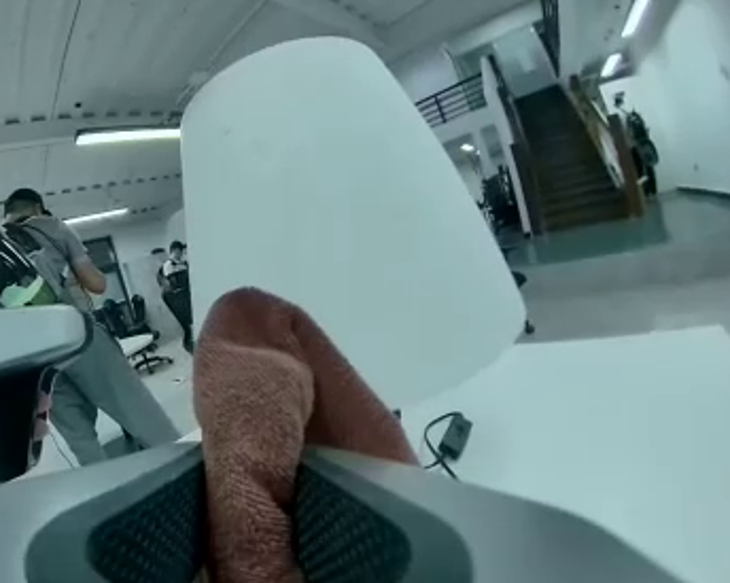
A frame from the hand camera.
Compute the depth of the shade at pixel (332,221) in camera coordinates. Give it in mm. Reply in plain English.

Depth: 124 mm.

Which of the spot at pixel (285,448) and the spot at pixel (151,41) is at the greater distance from the camera? Reply in plain English.

The more distant is the spot at pixel (151,41).

Between the spot at pixel (340,200) and the spot at pixel (143,30), which is at greater depth? Reply in plain English.

The spot at pixel (143,30) is more distant.

Please tell me the depth of the spot at pixel (37,20) as seen from the camera. Give it in mm. Reply in plain English.

Looks like 858 mm.

what depth is the spot at pixel (111,166) at
Give it in mm. Reply in plain English.

3033 mm from the camera.

Distance of the shade at pixel (332,221) relative to the spot at pixel (470,397)? Give it in mm. Reply in plain English.

Roughly 451 mm in a straight line.

What's the depth to the spot at pixel (470,397)? Give it in mm. Reply in plain English.

496 mm from the camera.

